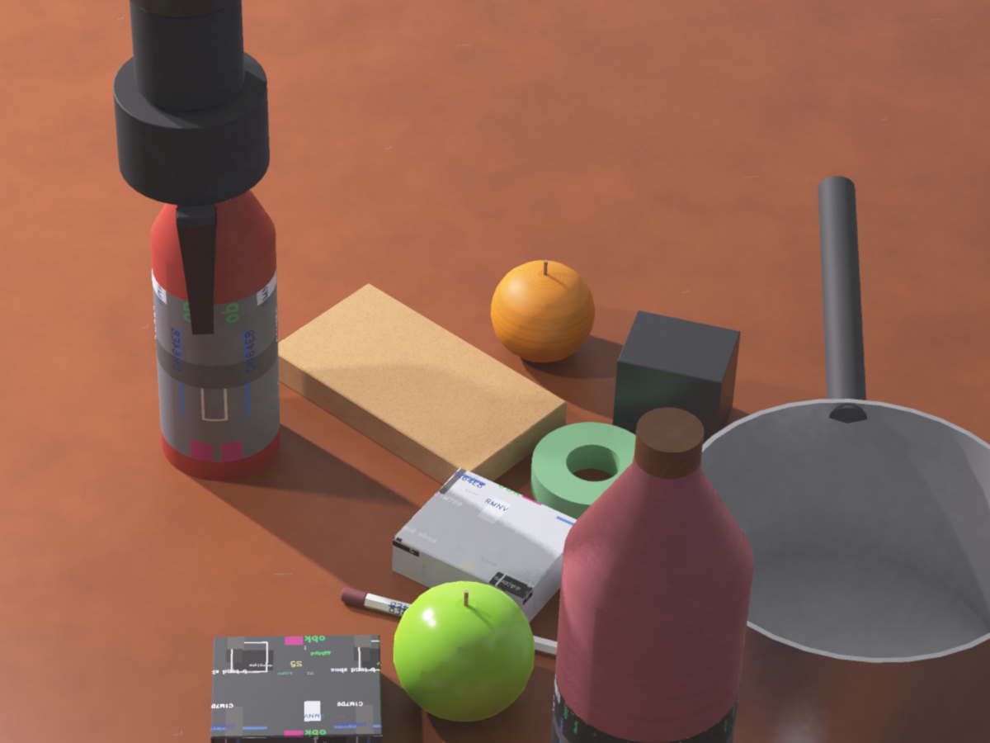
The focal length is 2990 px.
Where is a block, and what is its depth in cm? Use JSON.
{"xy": [676, 371], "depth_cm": 174.2}
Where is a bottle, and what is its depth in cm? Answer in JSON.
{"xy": [653, 601], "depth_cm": 134.0}
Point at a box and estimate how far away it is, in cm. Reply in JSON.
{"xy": [485, 541], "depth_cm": 167.6}
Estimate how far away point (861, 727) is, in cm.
152.5
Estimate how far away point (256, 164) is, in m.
1.477
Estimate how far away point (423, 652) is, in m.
1.569
